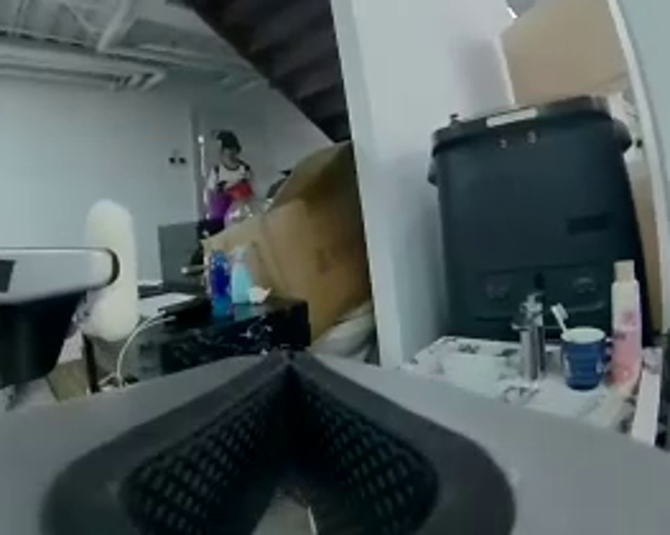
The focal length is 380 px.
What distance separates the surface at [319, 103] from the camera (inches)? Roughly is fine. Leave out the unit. 104
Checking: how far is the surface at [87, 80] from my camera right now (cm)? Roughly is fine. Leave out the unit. 272
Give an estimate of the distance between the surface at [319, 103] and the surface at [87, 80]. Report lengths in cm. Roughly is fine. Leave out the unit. 214
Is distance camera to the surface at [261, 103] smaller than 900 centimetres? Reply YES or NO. YES
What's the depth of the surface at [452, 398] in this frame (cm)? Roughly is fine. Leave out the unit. 10
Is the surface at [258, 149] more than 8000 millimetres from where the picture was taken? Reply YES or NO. NO
